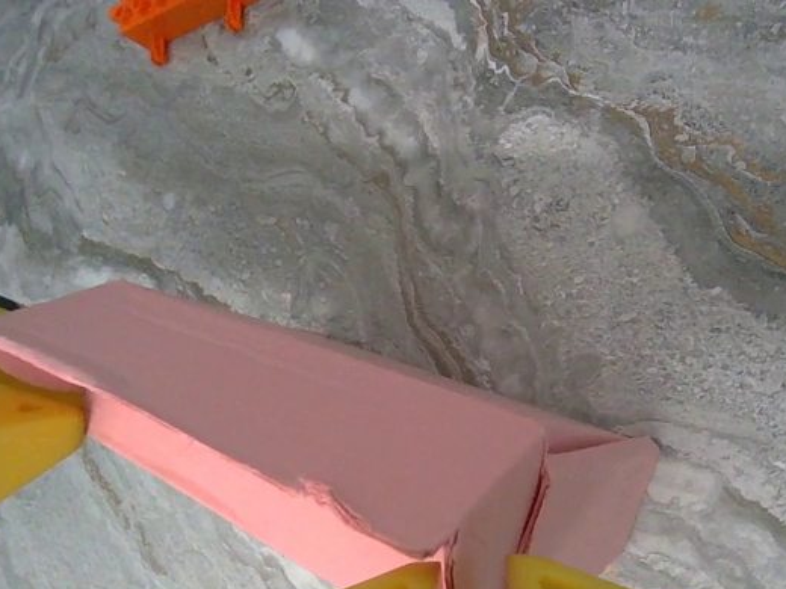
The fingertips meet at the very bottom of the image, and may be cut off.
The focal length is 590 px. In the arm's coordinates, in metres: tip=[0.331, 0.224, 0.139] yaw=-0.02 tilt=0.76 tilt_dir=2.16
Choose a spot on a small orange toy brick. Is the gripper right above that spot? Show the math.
Small orange toy brick: pixel (151, 23)
Where the gripper would land: (490, 579)
Offset right in the picture ≈ -0.249 m
Offset up in the picture ≈ 0.265 m
Picture right, in the arm's axes = (cos(yaw), sin(yaw)) = (cos(-0.02), sin(-0.02)) = (1.000, -0.020)
Picture up, in the arm's axes = (-sin(yaw), cos(yaw)) = (0.020, 1.000)
Move = offset right × picture right + offset up × picture up = -0.249 × (1.000, -0.020) + 0.265 × (0.020, 1.000) = (-0.244, 0.270) m
Goal = tip + move = (0.331, 0.224) + (-0.244, 0.270) = (0.087, 0.494) m
Distance to move = √((-0.244)² + 0.270²) = 0.364 m
Lined up (within 0.02 m)? 0.364 ≥ 0.02, so no
